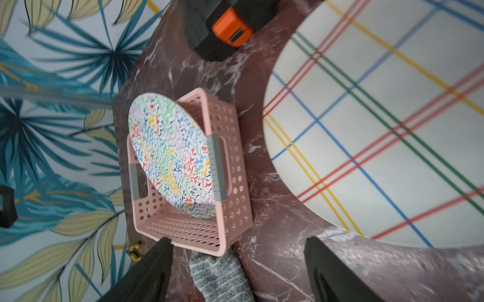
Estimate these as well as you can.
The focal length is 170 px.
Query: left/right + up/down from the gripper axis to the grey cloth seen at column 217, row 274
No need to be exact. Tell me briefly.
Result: Approximately 1 inch to the left and 9 inches down.
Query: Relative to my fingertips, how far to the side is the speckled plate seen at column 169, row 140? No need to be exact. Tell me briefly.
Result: Close to 5 inches to the left.
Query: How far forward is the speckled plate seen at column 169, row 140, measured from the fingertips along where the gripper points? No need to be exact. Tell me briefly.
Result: Estimated 9 inches.
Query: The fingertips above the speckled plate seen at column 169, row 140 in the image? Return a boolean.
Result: False.
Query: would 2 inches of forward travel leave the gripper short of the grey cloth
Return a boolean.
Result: True
